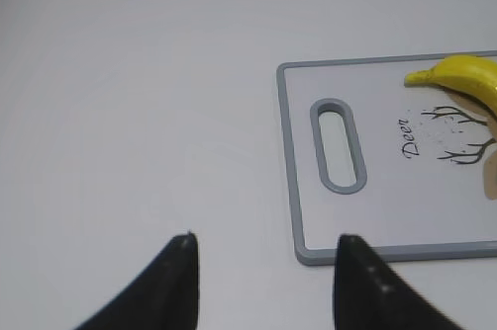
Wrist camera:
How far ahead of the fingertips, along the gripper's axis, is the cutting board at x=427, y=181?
~27.3 centimeters
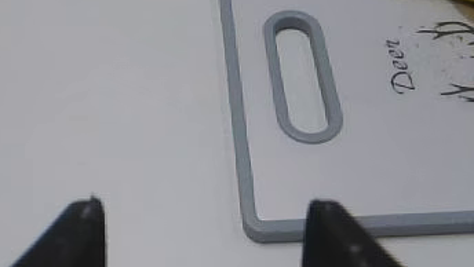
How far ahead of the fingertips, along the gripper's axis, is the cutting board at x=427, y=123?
~27.6 centimeters
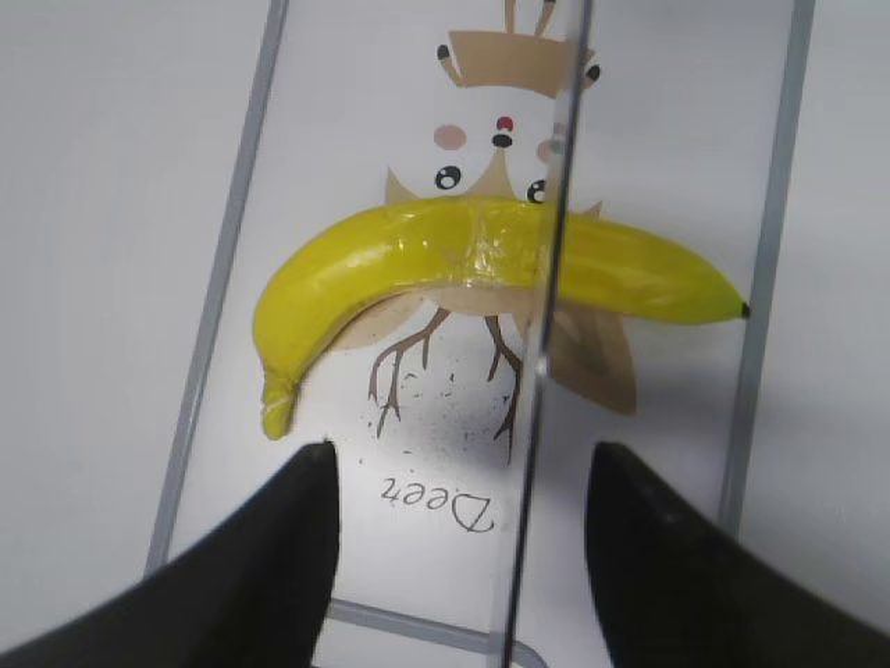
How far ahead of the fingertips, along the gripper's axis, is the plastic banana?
~14.1 centimeters
